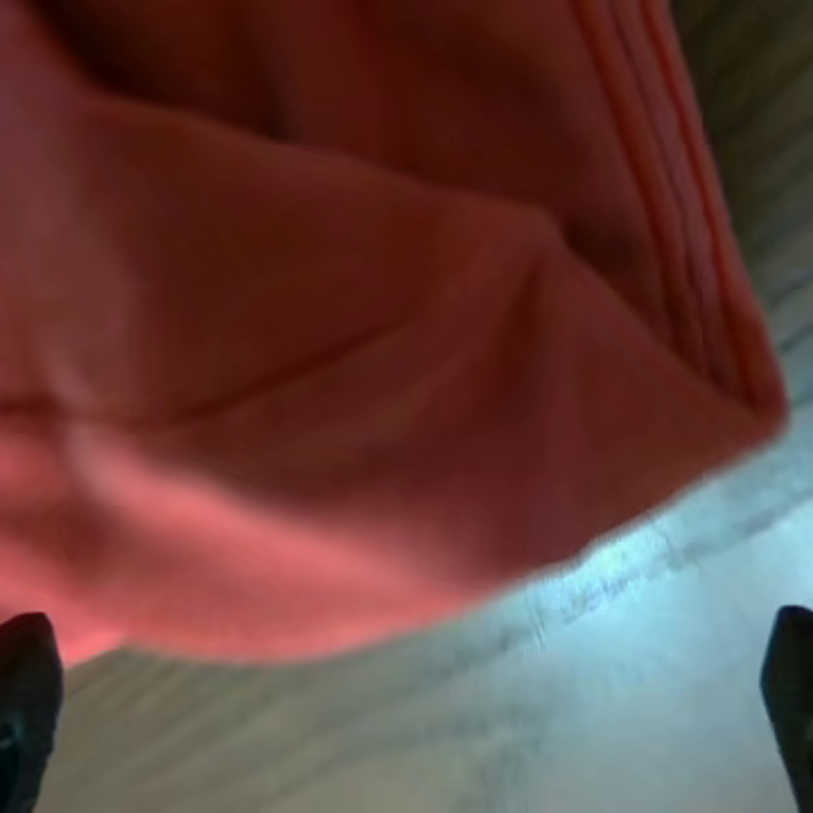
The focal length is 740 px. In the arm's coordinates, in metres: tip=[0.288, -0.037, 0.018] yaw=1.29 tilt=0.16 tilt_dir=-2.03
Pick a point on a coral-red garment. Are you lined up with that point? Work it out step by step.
Coral-red garment: pixel (310, 235)
Going straight down, the gripper lands at: (416, 624)
Offset right in the picture: about -0.016 m
Offset up in the picture: about 0.052 m
Picture right, in the arm's axes = (cos(yaw), sin(yaw)) = (cos(1.29), sin(1.29)) = (0.277, 0.961)
Picture up, in the arm's axes = (-sin(yaw), cos(yaw)) = (-0.961, 0.277)
Move = offset right * picture right + offset up * picture up = -0.016 * (0.277, 0.961) + 0.052 * (-0.961, 0.277) = (-0.054, -0.001) m
New position = tip + move = (0.288, -0.037) + (-0.054, -0.001) = (0.234, -0.038) m
Length of the move = sqrt((-0.054)^2 + (-0.001)^2) = 0.054 m
Lined up (within 0.02 m)? 0.054 >= 0.02, so no
